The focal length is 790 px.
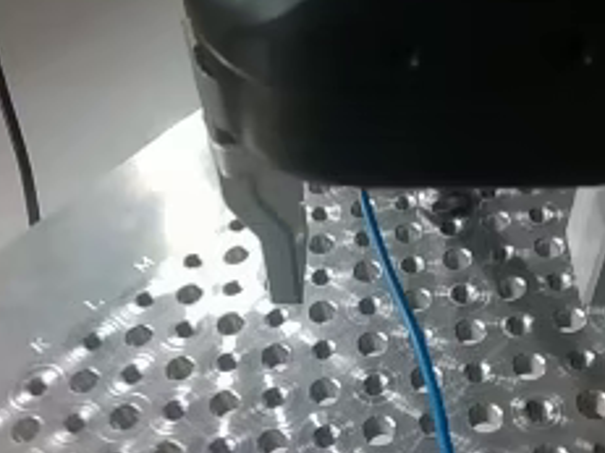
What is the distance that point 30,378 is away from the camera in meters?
0.24

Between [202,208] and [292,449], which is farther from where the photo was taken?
[202,208]

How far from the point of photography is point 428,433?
206 mm

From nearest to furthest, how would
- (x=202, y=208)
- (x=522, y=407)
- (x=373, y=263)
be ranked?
(x=522, y=407), (x=373, y=263), (x=202, y=208)

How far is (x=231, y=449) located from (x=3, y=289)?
106mm

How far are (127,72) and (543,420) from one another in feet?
0.80

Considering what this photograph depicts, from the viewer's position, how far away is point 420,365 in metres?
0.22

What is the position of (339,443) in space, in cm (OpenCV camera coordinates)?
(1.0, 5.7, 20.8)

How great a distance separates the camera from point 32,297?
26.8 cm

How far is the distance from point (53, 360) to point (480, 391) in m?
0.13

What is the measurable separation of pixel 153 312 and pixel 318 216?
6.2 cm

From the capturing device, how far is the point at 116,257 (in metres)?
0.27

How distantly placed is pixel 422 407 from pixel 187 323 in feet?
0.26

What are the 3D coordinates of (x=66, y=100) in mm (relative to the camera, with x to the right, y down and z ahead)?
(-100, -53, 355)

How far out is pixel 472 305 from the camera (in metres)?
0.23

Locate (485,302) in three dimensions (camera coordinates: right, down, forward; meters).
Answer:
(0.054, 0.022, 0.229)

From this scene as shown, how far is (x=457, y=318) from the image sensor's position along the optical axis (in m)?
0.23

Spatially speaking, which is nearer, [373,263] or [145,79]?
[373,263]

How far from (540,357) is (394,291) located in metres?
0.05

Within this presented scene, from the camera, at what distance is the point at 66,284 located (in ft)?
0.88

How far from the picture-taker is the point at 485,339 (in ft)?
0.72

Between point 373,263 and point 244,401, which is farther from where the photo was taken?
point 373,263

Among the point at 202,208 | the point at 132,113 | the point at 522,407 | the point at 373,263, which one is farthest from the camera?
the point at 132,113
